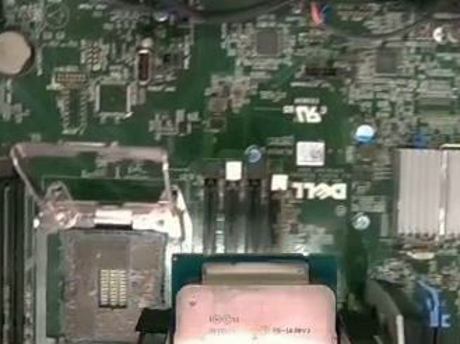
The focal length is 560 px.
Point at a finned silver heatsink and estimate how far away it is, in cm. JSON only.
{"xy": [443, 185], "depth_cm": 26.5}
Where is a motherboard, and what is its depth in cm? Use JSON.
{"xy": [291, 139], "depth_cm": 27.0}
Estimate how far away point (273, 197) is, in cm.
27.1
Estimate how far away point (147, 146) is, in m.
0.270
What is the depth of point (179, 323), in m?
0.141
